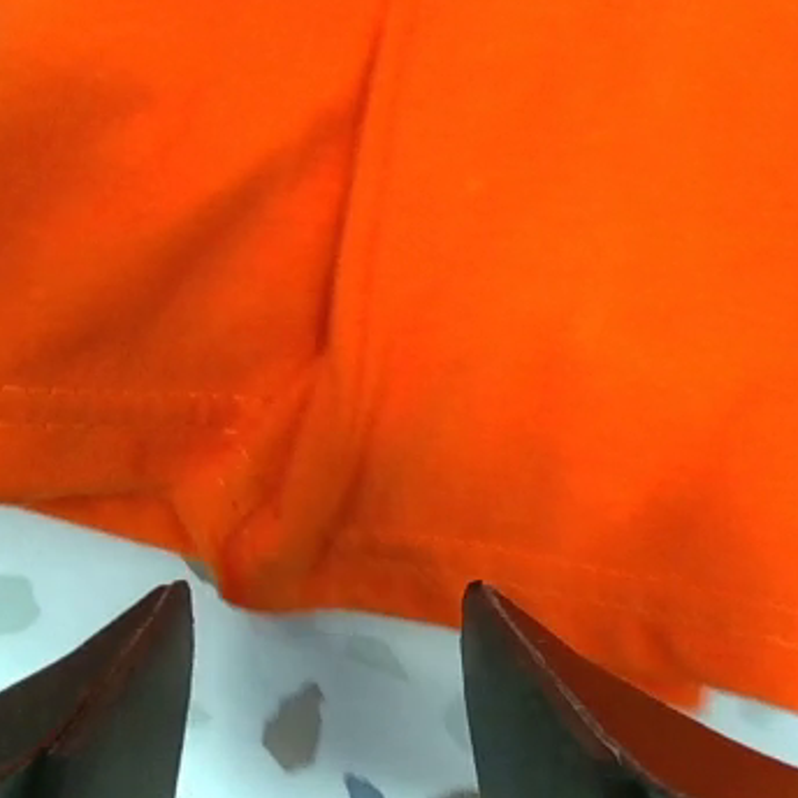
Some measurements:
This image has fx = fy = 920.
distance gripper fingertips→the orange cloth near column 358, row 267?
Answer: 5.6 cm
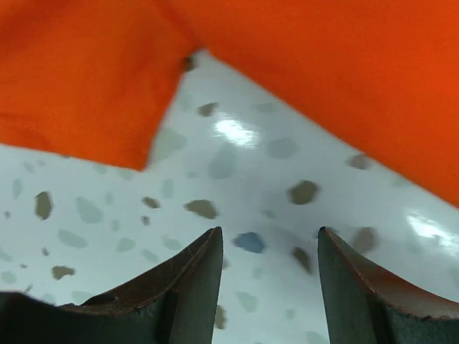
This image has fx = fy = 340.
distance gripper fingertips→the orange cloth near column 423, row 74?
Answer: 9.5 cm
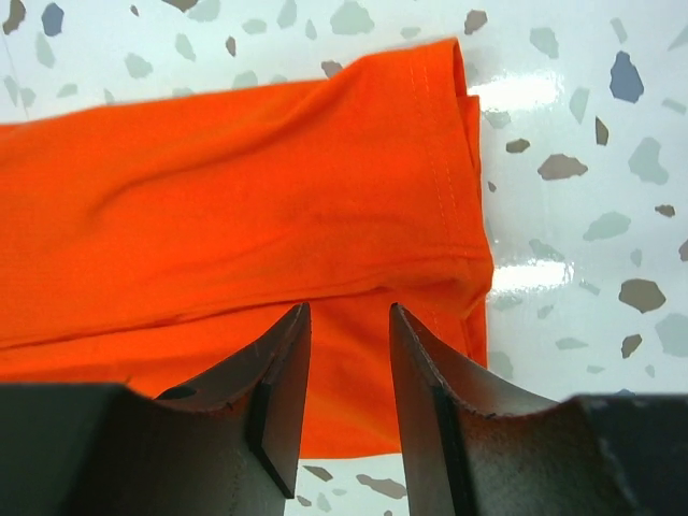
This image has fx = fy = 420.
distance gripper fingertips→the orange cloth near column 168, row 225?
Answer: 12.6 cm
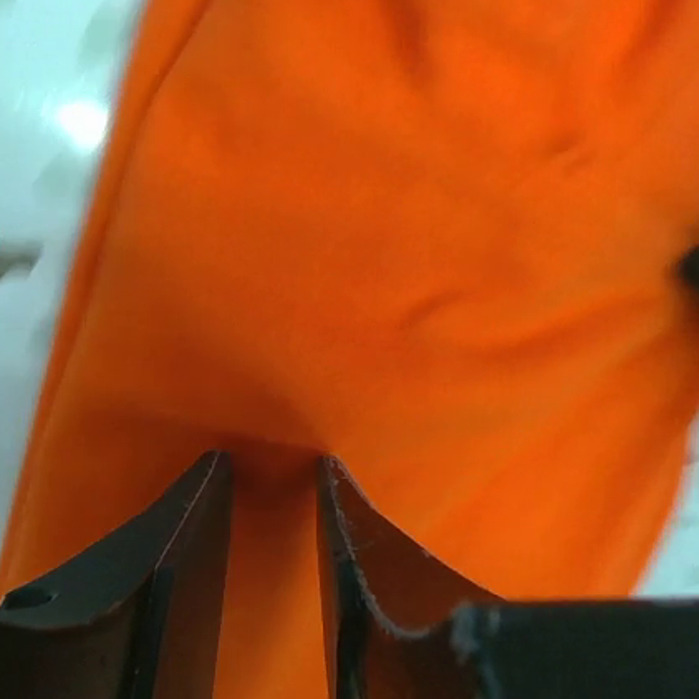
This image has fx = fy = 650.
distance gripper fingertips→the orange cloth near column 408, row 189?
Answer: 7.8 cm
